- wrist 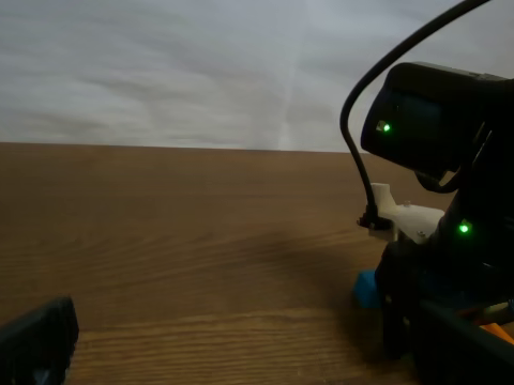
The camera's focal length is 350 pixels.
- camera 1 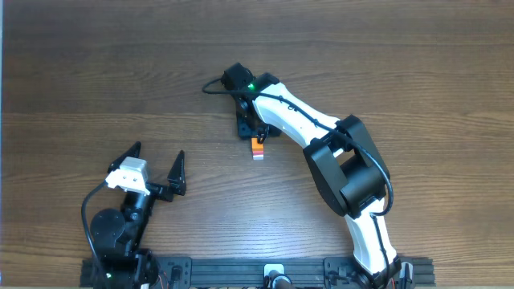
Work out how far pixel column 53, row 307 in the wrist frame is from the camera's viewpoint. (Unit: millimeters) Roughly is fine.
86 millimetres

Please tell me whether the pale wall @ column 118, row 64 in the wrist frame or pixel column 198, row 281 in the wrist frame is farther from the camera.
the pale wall @ column 118, row 64 in the wrist frame

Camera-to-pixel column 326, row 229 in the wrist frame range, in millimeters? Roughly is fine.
472 millimetres

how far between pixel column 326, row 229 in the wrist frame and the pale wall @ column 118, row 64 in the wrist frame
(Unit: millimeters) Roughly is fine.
407 millimetres

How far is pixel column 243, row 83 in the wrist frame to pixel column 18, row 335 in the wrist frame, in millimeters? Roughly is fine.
577 millimetres

